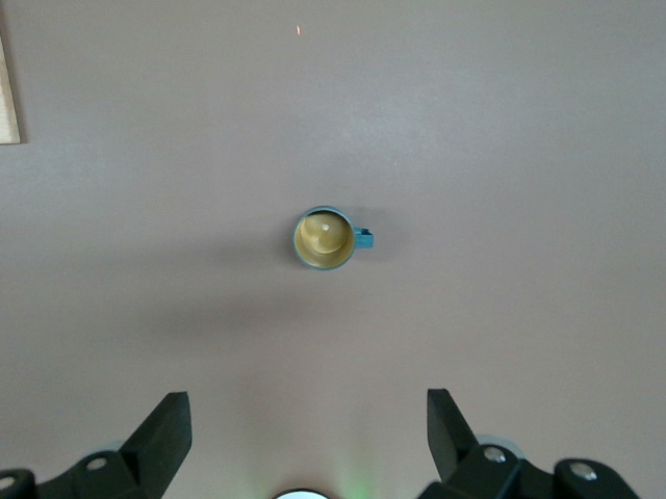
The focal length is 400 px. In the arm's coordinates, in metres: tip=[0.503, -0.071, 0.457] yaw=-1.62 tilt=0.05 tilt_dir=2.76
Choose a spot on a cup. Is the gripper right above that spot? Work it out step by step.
Cup: at (327, 238)
Spot straight below the gripper: (330, 242)
Error right in the picture ~ -0.004 m
Error up in the picture ~ 0.006 m
Picture right, in the arm's axes = (cos(yaw), sin(yaw)) = (cos(-1.62), sin(-1.62)) = (-0.049, -0.999)
Picture up, in the arm's axes = (-sin(yaw), cos(yaw)) = (0.999, -0.049)
Move = error right * picture right + error up * picture up = -0.004 * (-0.049, -0.999) + 0.006 * (0.999, -0.049) = (0.006, 0.004) m
New position = tip + move = (0.503, -0.071) + (0.006, 0.004) = (0.509, -0.067) m
Length of the move = sqrt(0.006**2 + 0.004**2) = 0.007 m
Lined up (within 0.02 m)? 0.007 < 0.02, so yes
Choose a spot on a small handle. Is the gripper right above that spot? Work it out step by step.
Small handle: at (364, 238)
Spot straight below the gripper: (330, 242)
Error right in the picture ~ 0.050 m
Error up in the picture ~ 0.007 m
Picture right, in the arm's axes = (cos(yaw), sin(yaw)) = (cos(-1.62), sin(-1.62)) = (-0.049, -0.999)
Picture up, in the arm's axes = (-sin(yaw), cos(yaw)) = (0.999, -0.049)
Move = error right * picture right + error up * picture up = 0.050 * (-0.049, -0.999) + 0.007 * (0.999, -0.049) = (0.005, -0.050) m
New position = tip + move = (0.503, -0.071) + (0.005, -0.050) = (0.508, -0.121) m
Length of the move = sqrt(0.005**2 + (-0.050)**2) = 0.050 m
Lined up (within 0.02 m)? 0.050 >= 0.02, so no
